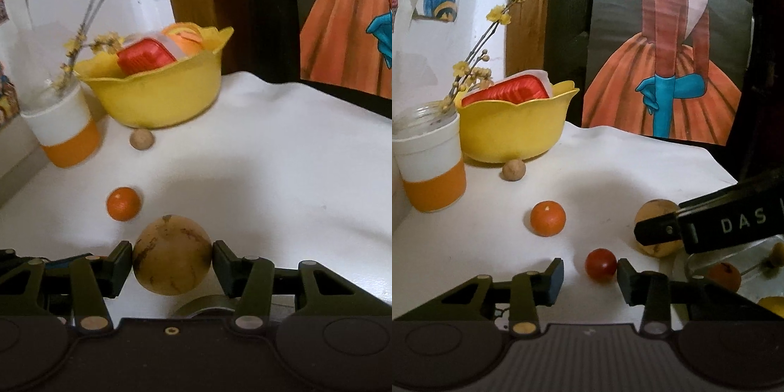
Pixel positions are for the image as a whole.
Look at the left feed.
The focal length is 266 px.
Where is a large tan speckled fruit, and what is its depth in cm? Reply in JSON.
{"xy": [172, 254], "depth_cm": 12.7}
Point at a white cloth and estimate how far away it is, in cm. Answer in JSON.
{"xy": [310, 169], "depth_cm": 24.2}
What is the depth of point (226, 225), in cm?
22.0
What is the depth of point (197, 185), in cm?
26.2
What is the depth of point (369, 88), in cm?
45.9
